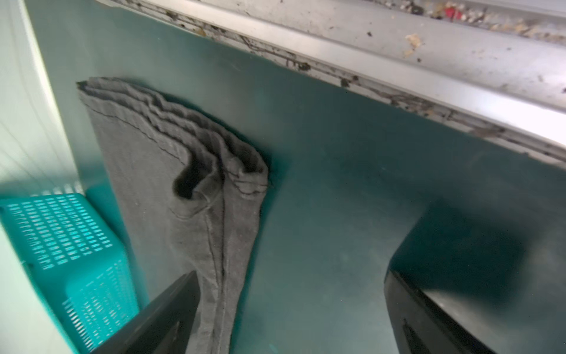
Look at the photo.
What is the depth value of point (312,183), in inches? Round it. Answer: 4
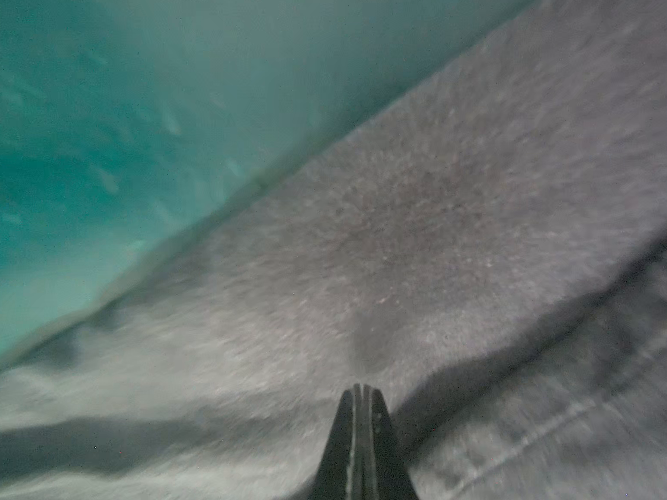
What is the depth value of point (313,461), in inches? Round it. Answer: 5
